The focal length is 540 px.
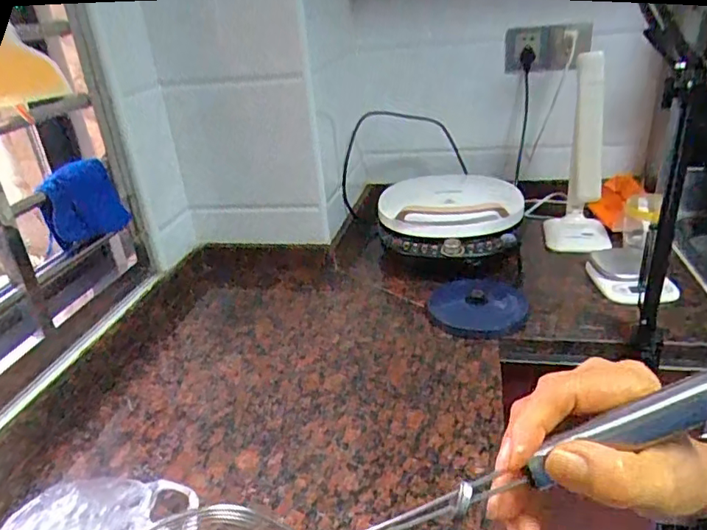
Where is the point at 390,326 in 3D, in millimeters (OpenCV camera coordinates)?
(61, 101, 881)

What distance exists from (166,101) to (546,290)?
775 mm

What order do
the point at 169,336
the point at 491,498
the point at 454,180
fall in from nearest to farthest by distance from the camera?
the point at 491,498, the point at 169,336, the point at 454,180

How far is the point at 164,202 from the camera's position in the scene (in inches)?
41.77

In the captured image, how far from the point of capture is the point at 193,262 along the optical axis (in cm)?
105.2

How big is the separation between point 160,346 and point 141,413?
164 millimetres

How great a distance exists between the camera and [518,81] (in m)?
1.045

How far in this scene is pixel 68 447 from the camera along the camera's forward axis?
68.6 centimetres

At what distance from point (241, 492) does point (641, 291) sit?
65.2 cm

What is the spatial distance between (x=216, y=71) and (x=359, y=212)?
37.8 centimetres

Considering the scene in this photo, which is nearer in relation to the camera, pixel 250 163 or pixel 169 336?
pixel 169 336

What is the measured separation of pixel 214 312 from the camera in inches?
37.57

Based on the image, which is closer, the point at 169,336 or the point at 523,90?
the point at 169,336

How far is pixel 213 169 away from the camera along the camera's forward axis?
1063 millimetres

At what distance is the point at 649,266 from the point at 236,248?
74.1cm

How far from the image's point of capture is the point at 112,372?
810 mm

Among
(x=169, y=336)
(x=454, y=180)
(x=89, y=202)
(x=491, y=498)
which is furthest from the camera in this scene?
(x=454, y=180)

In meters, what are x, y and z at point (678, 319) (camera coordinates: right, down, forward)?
(0.498, 0.083, 0.823)

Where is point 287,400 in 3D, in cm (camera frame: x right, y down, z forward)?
(-9.1, 18.7, 74.3)

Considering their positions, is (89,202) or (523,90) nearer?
(89,202)

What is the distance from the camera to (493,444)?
64.0 cm

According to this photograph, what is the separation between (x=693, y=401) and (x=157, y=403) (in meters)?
0.692

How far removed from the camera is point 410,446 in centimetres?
64.5
